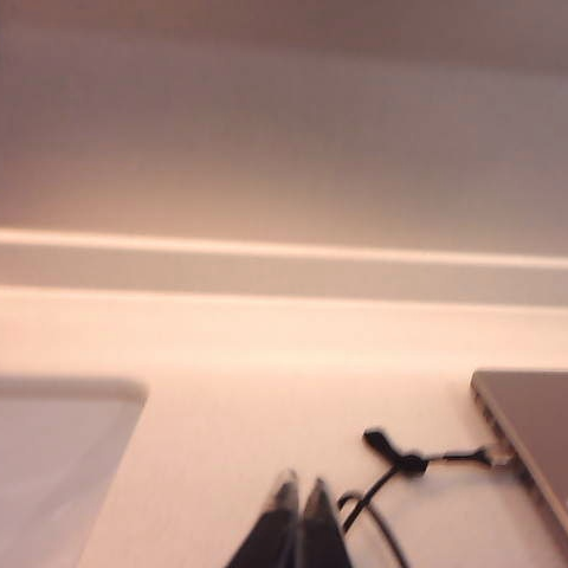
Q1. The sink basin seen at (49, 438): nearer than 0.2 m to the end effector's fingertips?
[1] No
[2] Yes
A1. [1] No

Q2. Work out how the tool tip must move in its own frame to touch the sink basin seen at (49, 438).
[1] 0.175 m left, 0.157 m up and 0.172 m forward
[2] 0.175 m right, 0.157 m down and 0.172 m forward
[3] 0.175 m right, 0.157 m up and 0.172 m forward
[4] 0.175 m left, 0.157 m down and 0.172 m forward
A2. [4] 0.175 m left, 0.157 m down and 0.172 m forward

